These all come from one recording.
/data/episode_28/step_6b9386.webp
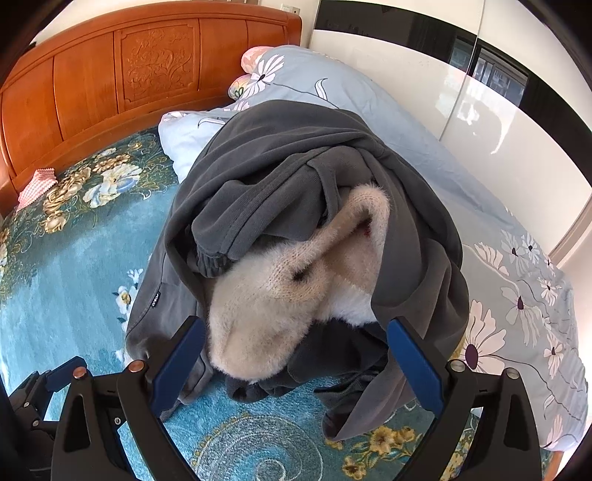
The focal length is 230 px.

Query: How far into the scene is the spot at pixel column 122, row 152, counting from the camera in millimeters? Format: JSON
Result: {"answer_mm": 571}
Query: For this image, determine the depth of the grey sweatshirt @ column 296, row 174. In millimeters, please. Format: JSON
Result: {"answer_mm": 142}
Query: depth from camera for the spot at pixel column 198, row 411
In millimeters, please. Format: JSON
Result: {"answer_mm": 226}
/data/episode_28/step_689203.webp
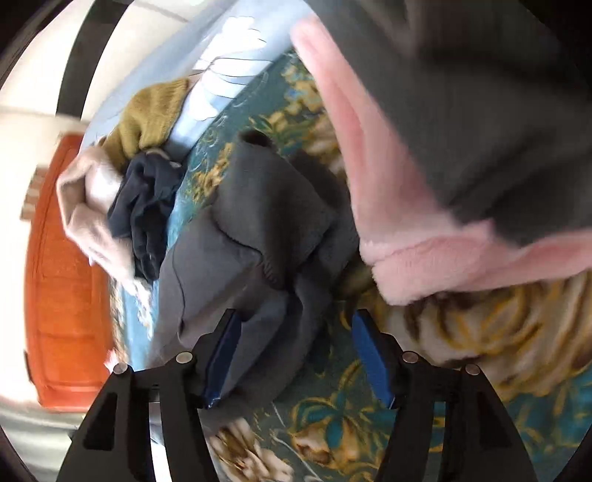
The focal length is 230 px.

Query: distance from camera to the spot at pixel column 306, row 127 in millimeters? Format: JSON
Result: {"answer_mm": 161}
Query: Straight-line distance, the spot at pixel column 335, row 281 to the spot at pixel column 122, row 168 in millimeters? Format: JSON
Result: {"answer_mm": 379}
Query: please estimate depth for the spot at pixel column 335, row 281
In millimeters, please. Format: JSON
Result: {"answer_mm": 130}
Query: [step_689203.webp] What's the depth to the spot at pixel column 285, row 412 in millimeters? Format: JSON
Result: {"answer_mm": 145}
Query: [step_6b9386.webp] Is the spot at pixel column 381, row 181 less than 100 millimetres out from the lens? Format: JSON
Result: {"answer": false}
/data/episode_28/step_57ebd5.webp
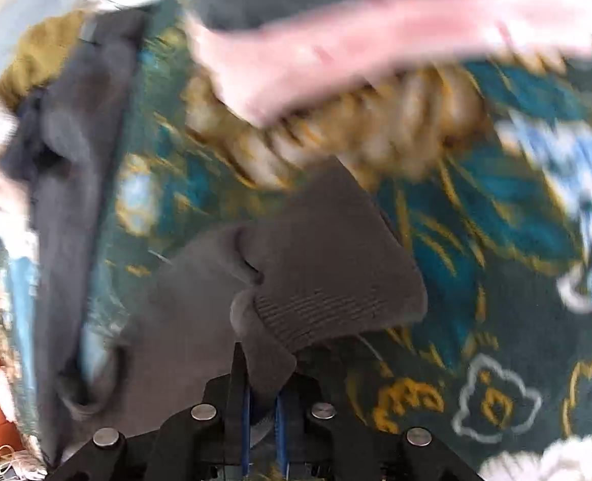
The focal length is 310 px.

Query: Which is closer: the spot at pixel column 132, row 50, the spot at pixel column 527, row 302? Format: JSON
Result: {"answer": "spot at pixel column 527, row 302"}
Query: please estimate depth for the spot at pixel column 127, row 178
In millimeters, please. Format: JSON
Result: {"answer_mm": 288}
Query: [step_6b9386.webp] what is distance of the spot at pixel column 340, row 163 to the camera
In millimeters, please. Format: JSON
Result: {"answer_mm": 152}
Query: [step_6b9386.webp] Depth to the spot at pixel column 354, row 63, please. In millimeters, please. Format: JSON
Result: {"answer_mm": 992}
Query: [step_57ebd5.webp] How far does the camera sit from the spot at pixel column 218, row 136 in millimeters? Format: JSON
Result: {"answer_mm": 234}
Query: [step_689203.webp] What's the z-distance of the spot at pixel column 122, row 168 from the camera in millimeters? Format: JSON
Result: {"answer_mm": 278}
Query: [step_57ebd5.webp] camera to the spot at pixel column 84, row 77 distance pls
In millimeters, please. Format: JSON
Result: {"answer_mm": 322}
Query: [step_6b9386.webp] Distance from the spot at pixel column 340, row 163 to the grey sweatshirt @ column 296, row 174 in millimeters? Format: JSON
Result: {"answer_mm": 35}
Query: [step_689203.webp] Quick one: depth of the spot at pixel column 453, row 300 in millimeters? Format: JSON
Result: {"answer_mm": 92}
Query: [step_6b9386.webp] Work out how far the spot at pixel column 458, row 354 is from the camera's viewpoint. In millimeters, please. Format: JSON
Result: {"answer_mm": 292}
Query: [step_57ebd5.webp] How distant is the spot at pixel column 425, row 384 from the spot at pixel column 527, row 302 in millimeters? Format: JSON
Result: {"answer_mm": 73}
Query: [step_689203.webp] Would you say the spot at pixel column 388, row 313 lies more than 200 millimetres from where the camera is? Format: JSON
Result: {"answer": false}
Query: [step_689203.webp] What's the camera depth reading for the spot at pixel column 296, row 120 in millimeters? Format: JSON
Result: {"answer_mm": 169}
